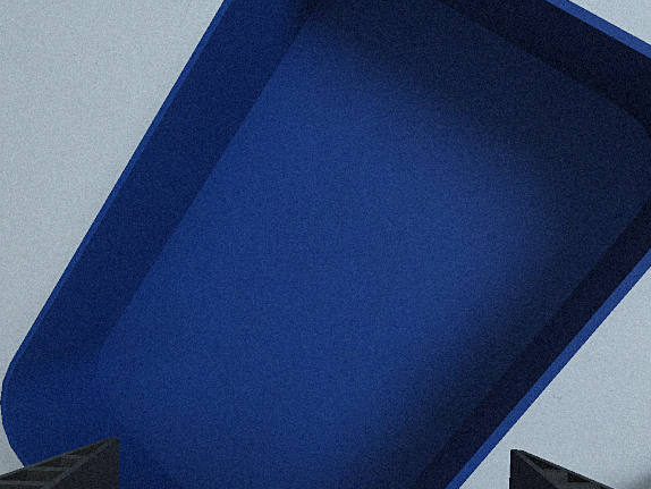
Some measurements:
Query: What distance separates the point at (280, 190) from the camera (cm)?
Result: 26.4 cm
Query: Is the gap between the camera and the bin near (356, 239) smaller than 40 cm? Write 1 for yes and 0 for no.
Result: 1
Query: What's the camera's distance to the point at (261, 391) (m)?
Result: 0.269 m
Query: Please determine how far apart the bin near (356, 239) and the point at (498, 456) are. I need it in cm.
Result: 11.7 cm
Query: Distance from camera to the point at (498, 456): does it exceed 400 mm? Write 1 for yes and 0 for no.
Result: 0
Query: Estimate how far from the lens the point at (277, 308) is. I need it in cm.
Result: 26.6 cm
